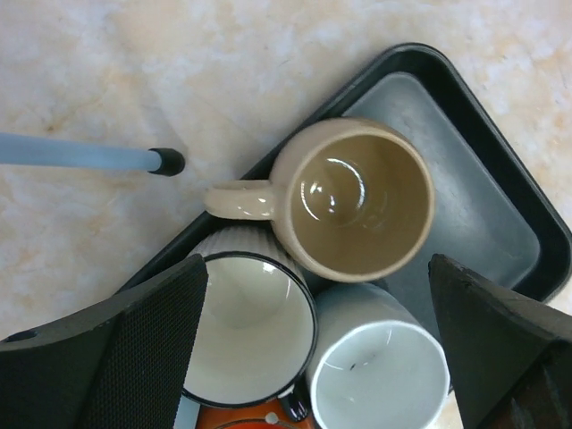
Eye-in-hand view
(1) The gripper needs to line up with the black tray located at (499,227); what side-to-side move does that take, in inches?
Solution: 6.0 inches to the right, more or less.
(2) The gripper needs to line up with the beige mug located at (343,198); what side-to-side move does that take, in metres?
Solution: 0.020 metres to the right or so.
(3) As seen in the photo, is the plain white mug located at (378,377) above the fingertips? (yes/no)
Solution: No.
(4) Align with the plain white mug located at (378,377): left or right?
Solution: Looks like right.
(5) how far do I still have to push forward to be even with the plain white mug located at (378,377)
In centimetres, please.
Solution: The plain white mug located at (378,377): 1.4 centimetres.
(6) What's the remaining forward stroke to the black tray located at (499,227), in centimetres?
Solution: 12.0 centimetres more.
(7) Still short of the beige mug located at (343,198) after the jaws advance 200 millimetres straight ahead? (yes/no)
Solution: no
